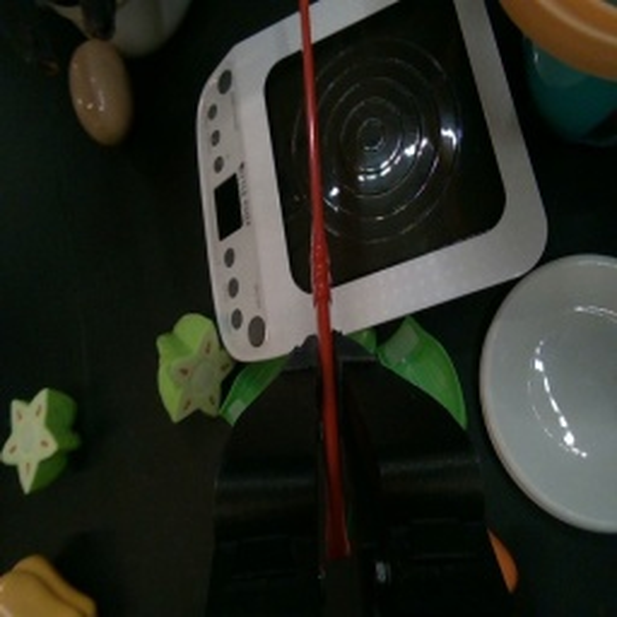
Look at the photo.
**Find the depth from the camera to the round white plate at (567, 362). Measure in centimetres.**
18.4 centimetres

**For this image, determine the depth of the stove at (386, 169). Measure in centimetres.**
19.3 centimetres

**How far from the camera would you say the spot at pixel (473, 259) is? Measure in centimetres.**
17.5 centimetres

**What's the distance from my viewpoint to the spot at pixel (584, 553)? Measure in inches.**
6.9 inches

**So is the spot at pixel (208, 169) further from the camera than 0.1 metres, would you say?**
yes

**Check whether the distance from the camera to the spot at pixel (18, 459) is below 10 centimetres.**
no

